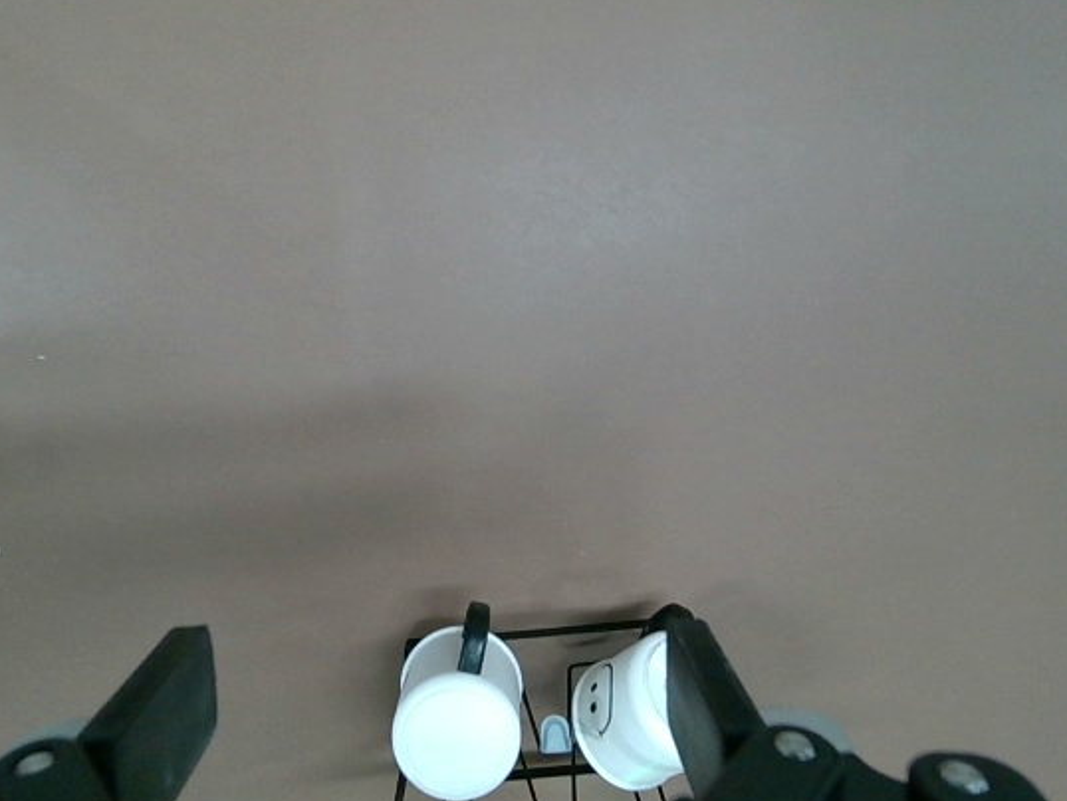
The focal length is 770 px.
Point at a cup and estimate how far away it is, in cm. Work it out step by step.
Location: (455, 730)
Edges: (399, 701), (518, 701)
Span in the image = 518 - 399 = 119 px
True span ≈ 8.2 cm
Depth = focal length · true span / span in the image = 770 · 8.2 / 119 = 53.1 cm
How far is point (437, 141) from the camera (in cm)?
61.9
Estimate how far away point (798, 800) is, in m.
0.093
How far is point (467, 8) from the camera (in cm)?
60.8
